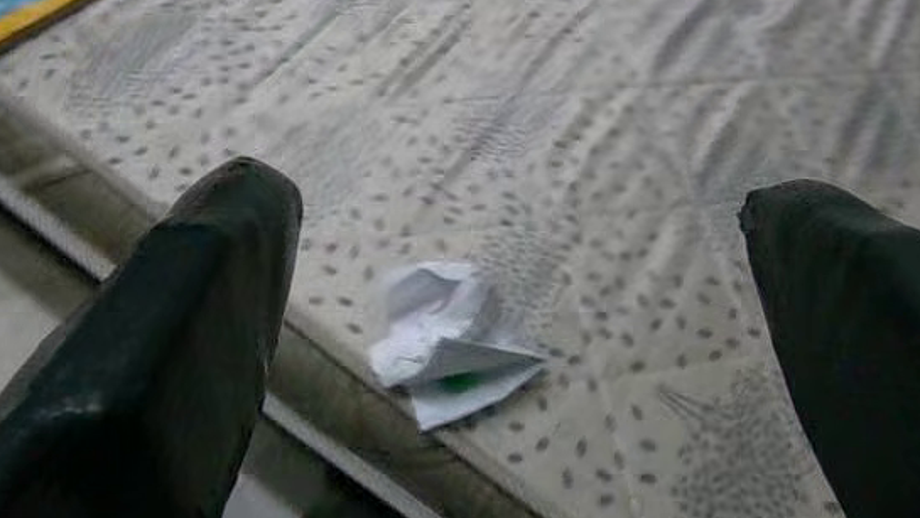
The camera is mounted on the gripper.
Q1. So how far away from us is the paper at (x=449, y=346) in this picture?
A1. 0.361 meters

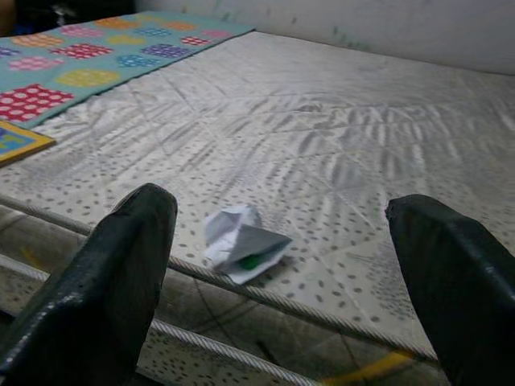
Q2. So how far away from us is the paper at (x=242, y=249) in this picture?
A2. 0.330 meters

